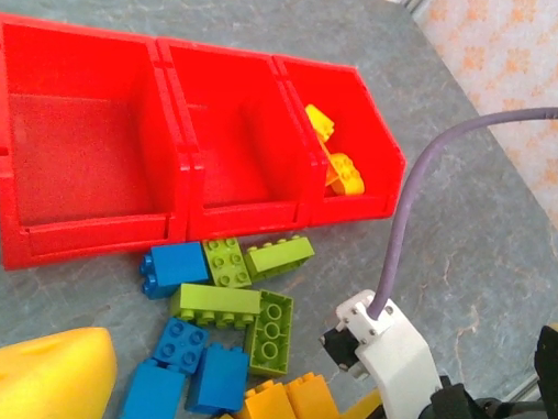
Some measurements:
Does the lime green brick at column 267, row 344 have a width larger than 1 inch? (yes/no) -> Yes.
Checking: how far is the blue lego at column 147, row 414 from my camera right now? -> Approx. 10.6 inches.
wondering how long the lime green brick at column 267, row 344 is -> Approx. 2.7 inches.
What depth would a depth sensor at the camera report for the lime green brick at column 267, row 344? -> Approx. 13.6 inches.
